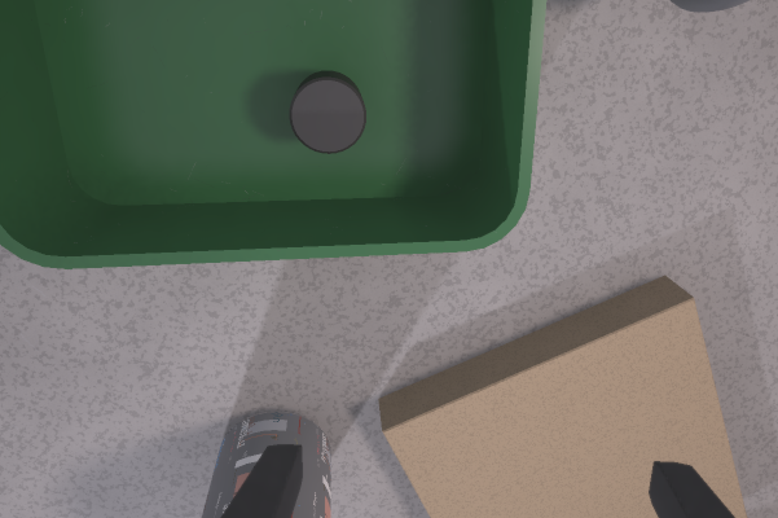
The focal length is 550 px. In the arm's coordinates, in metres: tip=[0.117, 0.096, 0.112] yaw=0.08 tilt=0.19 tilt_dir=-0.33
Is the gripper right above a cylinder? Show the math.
Cylinder: pixel (328, 113)
Spot straight below the gripper: (385, 185)
Gap right in the picture ≈ -0.028 m
Gap up in the picture ≈ 0.042 m
Picture right, in the arm's axes = (cos(yaw), sin(yaw)) = (cos(0.08), sin(0.08)) = (0.997, 0.080)
Picture up, in the arm's axes = (-sin(yaw), cos(yaw)) = (-0.080, 0.997)
Move = gap right * picture right + gap up * picture up = -0.028 * (0.997, 0.080) + 0.042 * (-0.080, 0.997) = (-0.031, 0.040) m
Target = tip + move = (0.117, 0.096) + (-0.031, 0.040) = (0.086, 0.136) m
Distance to move = sqrt((-0.031)^2 + 0.040^2) = 0.051 m
Lined up (within 0.02 m)? 0.051 >= 0.02, so no
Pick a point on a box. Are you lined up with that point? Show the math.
Box: pixel (568, 421)
Spot straight below the gripper: (385, 185)
Gap right in the picture ≈ 0.104 m
Gap up in the picture ≈ -0.137 m
Picture right, in the arm's axes = (cos(yaw), sin(yaw)) = (cos(0.08), sin(0.08)) = (0.997, 0.080)
Picture up, in the arm's axes = (-sin(yaw), cos(yaw)) = (-0.080, 0.997)
Move = gap right * picture right + gap up * picture up = 0.104 * (0.997, 0.080) + (-0.137) * (-0.080, 0.997) = (0.115, -0.128) m
Target = tip + move = (0.117, 0.096) + (0.115, -0.128) = (0.232, -0.032) m
Distance to move = sqrt(0.115^2 + (-0.128)^2) = 0.172 m
Lined up (within 0.02 m)? 0.172 >= 0.02, so no
